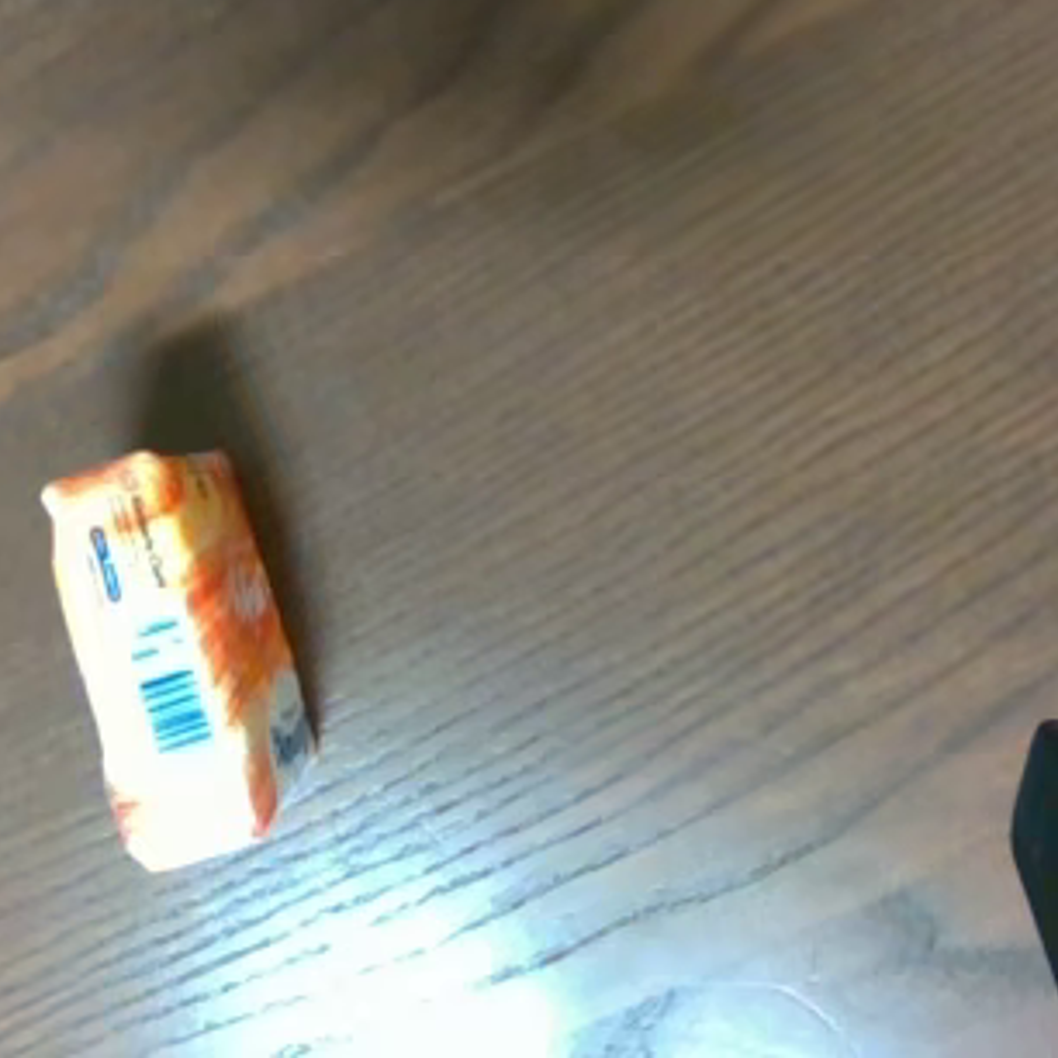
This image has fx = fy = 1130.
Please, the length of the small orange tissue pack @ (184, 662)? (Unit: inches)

3 in

